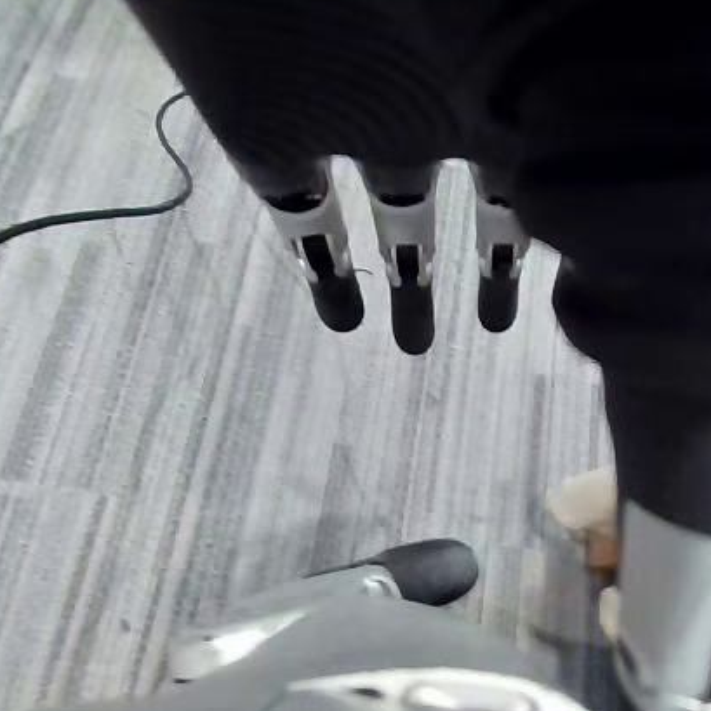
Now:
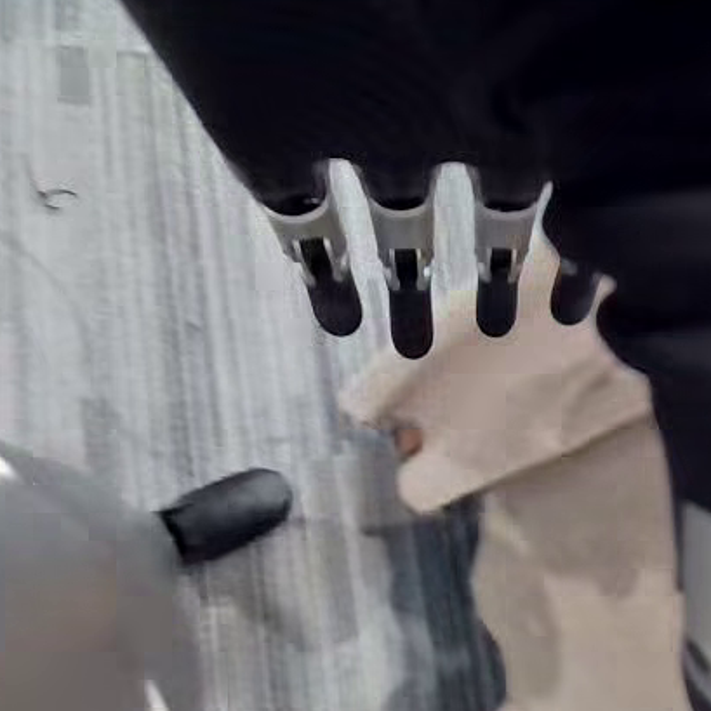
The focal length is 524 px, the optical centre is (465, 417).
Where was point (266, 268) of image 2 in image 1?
[505, 358]
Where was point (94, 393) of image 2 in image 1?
[344, 441]
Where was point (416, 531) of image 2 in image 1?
[588, 651]
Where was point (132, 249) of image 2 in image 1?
hidden
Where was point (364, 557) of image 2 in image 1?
[531, 660]
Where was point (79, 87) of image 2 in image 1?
hidden
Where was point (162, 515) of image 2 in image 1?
[368, 562]
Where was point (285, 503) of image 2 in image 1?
[471, 579]
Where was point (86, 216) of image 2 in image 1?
[375, 293]
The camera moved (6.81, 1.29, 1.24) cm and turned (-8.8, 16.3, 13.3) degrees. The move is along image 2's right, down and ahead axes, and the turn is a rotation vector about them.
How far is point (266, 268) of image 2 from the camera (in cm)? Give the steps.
In image 1: (505, 358)
Lens distortion: small
With the camera's turn undone = (505, 358) rotated by (8.8, -16.3, -13.3) degrees = (329, 282)
Shift in x = 329 − 266 = 63 px
Pixels from centre = 329 − 465 = -136 px
Depth = (focal length × move right − pixels from centre × move ahead) ÷ shift = (524 × 6.81 − (-136) × 1.24) ÷ 63 = (3568.44 − (-168.64)) ÷ 63 = 3737.08 ÷ 63 = 59.3 cm
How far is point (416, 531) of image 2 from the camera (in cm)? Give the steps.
In image 1: (588, 651)
Lens distortion: small
With the camera's turn undone = (588, 651) rotated by (8.8, -16.3, -13.3) degrees = (473, 539)
Shift in x = 473 − 416 = 57 px
Pixels from centre = 473 − 465 = 8 px
Depth = (focal length × move right − pixels from centre × move ahead) ÷ shift = (524 × 6.81 − 8 × 1.24) ÷ 57 = (3568.44 − 9.92) ÷ 57 = 3558.52 ÷ 57 = 62.4 cm
